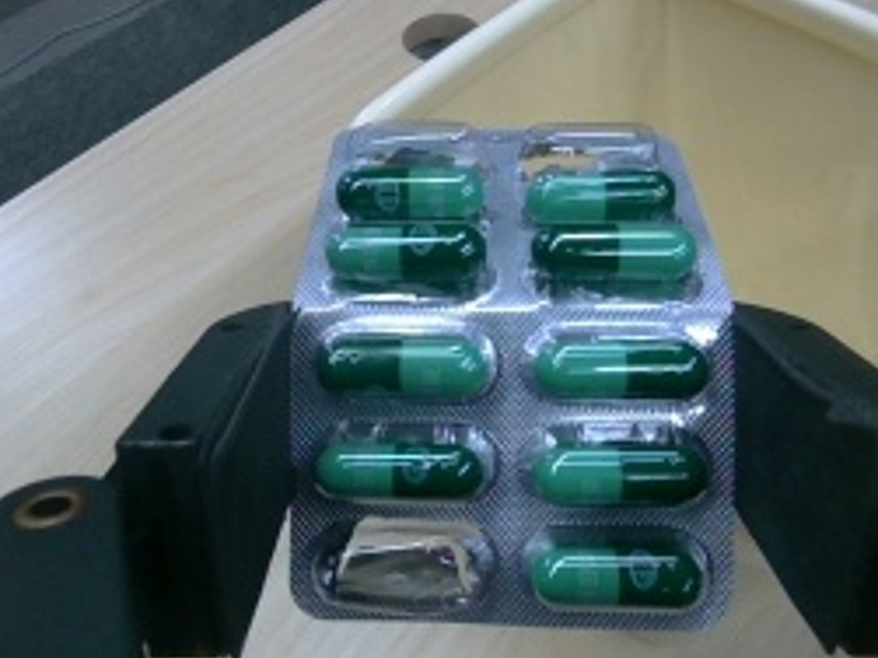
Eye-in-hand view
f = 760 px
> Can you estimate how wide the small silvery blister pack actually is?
5.4 centimeters.
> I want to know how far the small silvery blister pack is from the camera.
9.5 centimeters.
